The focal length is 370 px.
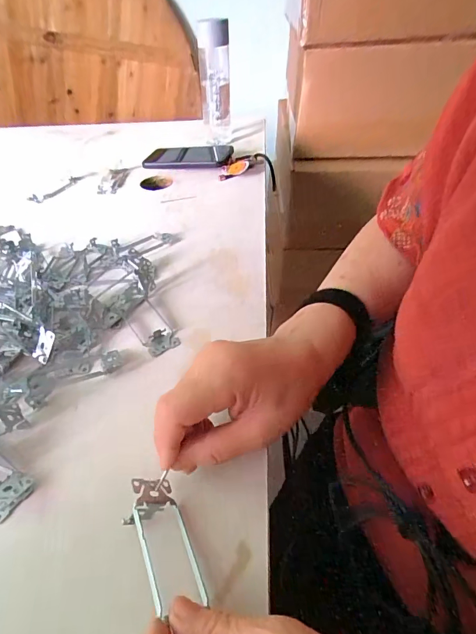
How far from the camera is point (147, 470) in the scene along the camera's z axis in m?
0.290

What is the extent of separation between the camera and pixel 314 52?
75.6 centimetres

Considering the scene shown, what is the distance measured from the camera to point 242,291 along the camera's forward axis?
0.467 meters

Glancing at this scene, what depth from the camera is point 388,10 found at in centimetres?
81.5

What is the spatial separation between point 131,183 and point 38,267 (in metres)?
0.274

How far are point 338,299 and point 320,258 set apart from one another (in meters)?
0.741

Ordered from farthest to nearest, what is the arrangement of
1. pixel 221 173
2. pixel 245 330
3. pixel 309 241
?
pixel 309 241 > pixel 221 173 > pixel 245 330

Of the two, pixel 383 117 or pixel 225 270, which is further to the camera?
pixel 383 117

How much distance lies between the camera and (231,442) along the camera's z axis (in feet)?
0.825

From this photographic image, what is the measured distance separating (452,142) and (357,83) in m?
0.762

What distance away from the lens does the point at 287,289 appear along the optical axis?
107.6cm

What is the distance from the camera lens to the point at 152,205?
23.97 inches

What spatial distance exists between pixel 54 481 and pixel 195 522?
4.62 inches

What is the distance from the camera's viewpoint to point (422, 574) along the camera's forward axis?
27.6 centimetres

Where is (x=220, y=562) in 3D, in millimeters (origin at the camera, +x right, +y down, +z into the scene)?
(-12, 167, 246)

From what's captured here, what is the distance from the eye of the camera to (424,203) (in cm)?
30.4

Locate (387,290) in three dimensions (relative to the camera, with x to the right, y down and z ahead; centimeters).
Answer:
(12.7, -2.2, 33.9)

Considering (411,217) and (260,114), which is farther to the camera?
(260,114)

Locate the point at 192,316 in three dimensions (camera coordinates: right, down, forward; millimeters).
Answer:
(-52, 0, 420)

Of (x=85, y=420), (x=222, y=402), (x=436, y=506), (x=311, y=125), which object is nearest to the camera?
(x=222, y=402)

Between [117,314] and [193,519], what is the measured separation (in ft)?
0.776

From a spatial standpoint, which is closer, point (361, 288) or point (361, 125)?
point (361, 288)

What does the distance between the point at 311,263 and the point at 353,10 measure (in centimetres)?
52.2
